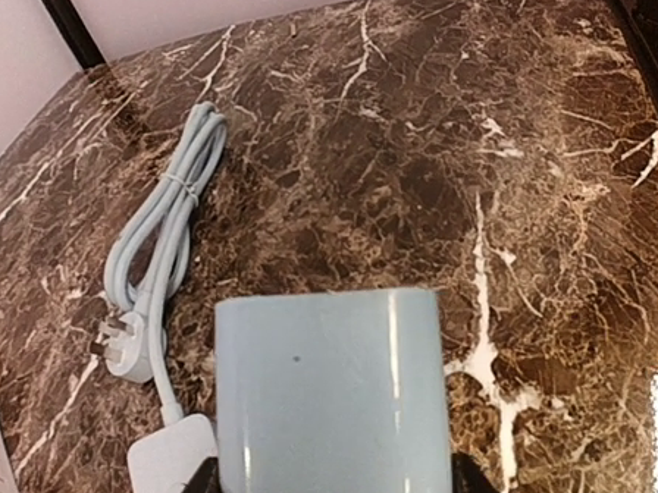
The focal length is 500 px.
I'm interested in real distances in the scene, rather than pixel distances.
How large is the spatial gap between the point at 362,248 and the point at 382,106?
131mm

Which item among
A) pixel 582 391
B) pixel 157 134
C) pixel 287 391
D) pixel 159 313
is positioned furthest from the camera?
pixel 157 134

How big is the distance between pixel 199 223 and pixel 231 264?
51 millimetres

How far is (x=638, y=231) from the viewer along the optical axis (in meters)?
0.218

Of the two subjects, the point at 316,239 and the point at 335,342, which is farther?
the point at 316,239

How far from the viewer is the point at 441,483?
0.078 metres

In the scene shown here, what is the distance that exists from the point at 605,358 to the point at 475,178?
0.129 meters

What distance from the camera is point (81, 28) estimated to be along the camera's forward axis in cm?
68.7

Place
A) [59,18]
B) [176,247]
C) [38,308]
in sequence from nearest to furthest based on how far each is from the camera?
[176,247], [38,308], [59,18]

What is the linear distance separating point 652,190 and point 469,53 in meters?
0.191

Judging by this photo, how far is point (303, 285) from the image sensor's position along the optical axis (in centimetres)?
26.5

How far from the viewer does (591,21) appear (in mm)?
345

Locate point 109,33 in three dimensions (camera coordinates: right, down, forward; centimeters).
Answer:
(-35.0, -33.4, 69.6)

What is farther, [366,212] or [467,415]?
[366,212]

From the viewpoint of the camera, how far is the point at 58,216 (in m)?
0.399

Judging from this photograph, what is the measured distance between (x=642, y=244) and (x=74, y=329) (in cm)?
33.4

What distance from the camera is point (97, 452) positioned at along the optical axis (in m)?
0.231

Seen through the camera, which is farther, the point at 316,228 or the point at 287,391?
the point at 316,228

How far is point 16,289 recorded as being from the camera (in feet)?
1.144

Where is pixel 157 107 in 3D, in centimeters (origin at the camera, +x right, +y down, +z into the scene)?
(-17.1, -13.7, 47.1)

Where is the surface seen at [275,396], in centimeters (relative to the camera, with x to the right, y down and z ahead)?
(-0.9, 2.5, 8.1)

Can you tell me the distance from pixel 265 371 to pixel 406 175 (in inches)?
9.01

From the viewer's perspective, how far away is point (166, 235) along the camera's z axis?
0.288 meters
